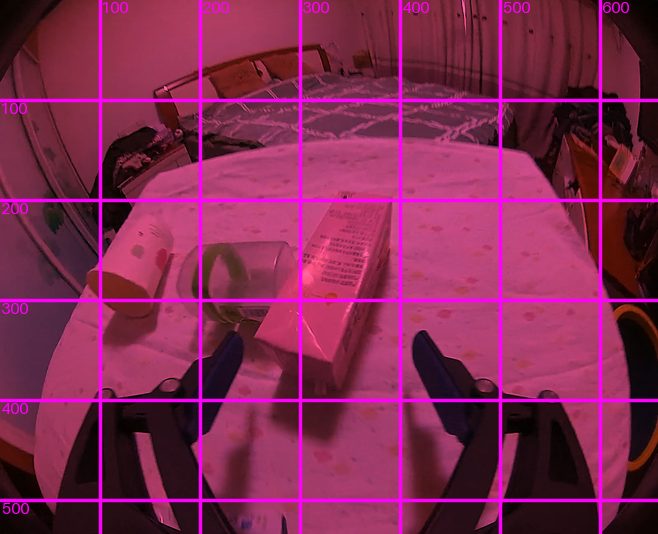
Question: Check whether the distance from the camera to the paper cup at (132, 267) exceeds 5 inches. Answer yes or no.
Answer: Yes.

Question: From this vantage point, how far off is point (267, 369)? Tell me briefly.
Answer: 5.8 inches from the camera.

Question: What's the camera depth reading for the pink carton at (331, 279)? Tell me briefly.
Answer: It's about 5.0 inches away.

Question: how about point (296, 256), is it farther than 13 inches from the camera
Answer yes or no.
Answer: No.

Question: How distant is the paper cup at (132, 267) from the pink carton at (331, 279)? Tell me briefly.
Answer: 6.5 inches or so.

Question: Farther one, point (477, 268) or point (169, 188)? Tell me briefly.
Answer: point (169, 188)

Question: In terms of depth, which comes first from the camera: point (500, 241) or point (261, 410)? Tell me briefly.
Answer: Point (261, 410), by the look of it.

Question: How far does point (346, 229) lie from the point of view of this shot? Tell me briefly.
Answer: Around 5.9 inches.

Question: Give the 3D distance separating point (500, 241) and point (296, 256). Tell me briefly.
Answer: Close to 7.3 inches.

